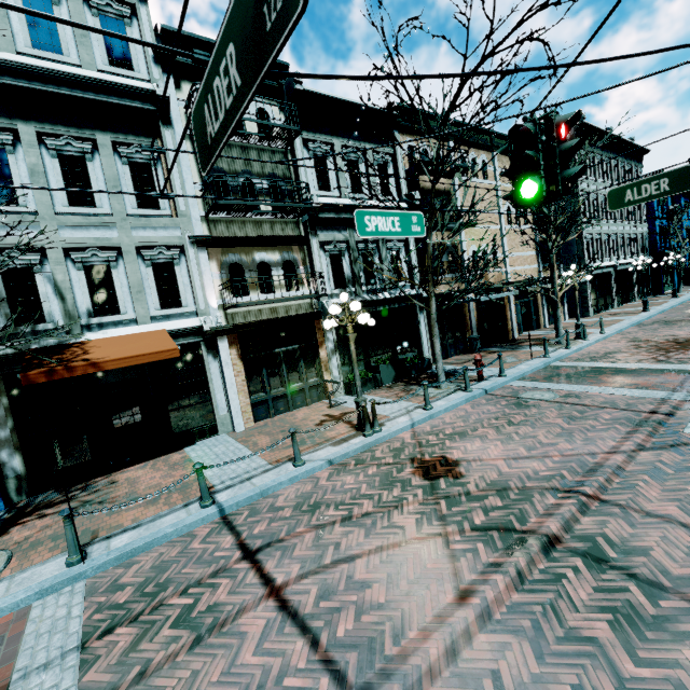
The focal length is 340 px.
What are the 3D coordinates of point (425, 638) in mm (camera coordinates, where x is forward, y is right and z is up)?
(3465, 807, -2951)

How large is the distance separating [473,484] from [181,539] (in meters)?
5.11

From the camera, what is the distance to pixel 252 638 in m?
3.77

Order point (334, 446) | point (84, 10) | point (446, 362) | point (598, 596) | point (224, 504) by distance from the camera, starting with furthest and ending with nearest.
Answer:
point (446, 362) → point (84, 10) → point (334, 446) → point (224, 504) → point (598, 596)

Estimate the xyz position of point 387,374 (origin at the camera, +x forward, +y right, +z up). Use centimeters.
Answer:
(1405, 173, -121)

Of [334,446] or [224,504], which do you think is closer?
[224,504]

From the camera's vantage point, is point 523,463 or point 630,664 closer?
point 630,664

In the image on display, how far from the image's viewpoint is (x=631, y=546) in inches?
165

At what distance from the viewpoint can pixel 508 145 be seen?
4.28 metres

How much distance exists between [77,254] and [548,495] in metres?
11.8

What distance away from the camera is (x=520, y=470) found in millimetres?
6289

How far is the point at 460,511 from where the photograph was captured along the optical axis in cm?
539

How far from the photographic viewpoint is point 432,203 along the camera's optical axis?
10.7 m

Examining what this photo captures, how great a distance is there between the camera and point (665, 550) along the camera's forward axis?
4.05m

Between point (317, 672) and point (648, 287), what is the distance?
43.0 meters

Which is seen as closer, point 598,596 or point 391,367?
point 598,596

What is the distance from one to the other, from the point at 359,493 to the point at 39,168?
11074 mm

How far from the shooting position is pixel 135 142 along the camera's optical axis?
32.9ft

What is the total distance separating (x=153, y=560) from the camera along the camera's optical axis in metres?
5.42

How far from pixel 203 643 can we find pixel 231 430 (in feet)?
25.0

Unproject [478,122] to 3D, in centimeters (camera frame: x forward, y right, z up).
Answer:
(991, 383, 640)

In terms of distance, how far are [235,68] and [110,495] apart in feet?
29.5

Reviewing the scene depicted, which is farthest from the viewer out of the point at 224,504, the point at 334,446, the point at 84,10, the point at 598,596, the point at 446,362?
the point at 446,362
